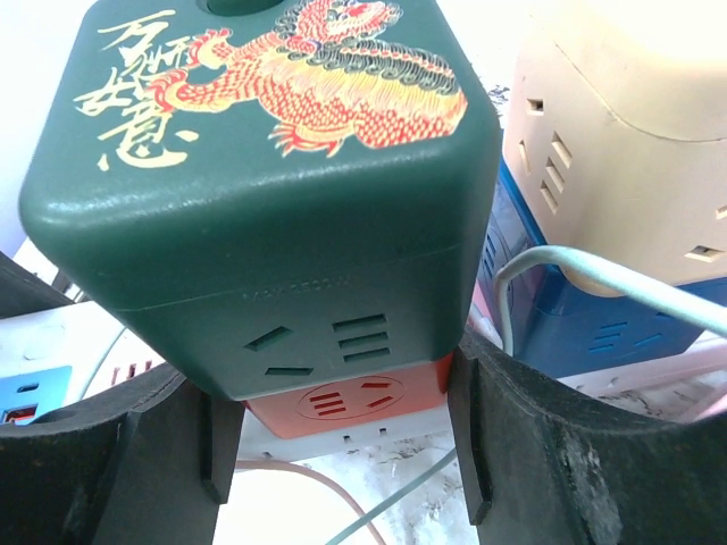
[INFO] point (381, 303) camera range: 7.4 centimeters
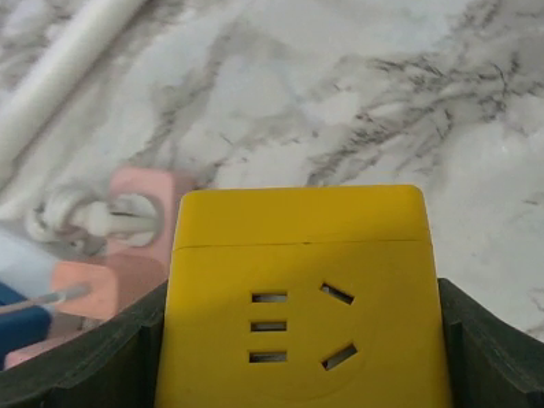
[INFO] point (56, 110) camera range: 38.2 centimeters
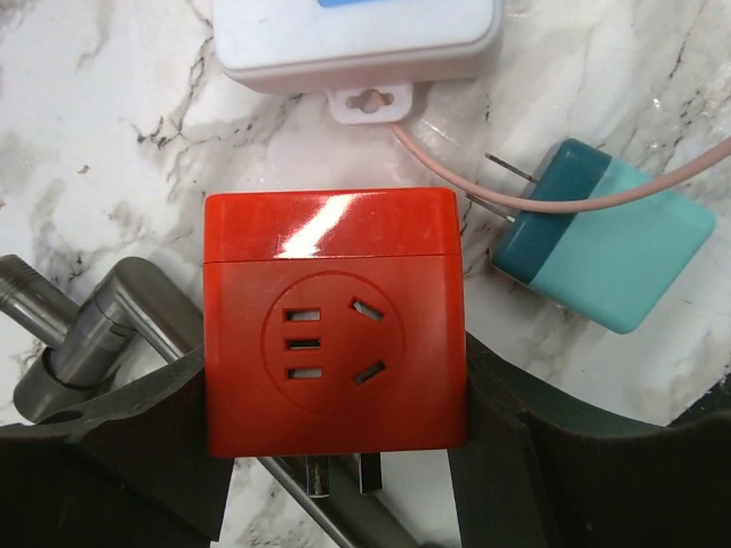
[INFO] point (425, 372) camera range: 9.8 centimeters
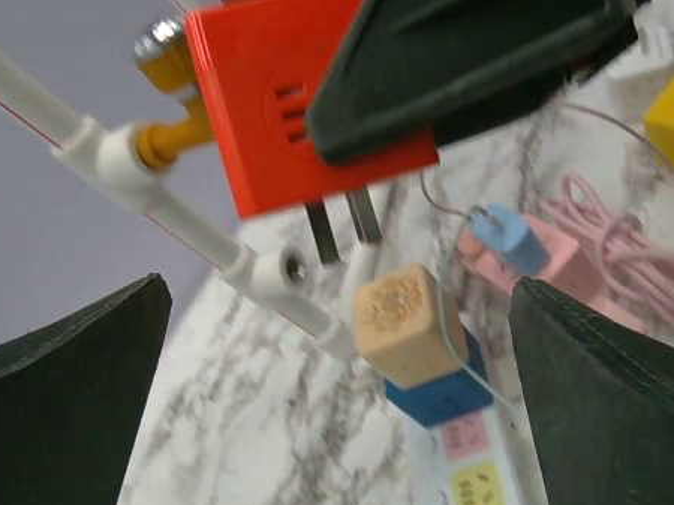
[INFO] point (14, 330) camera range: 64.6 centimeters
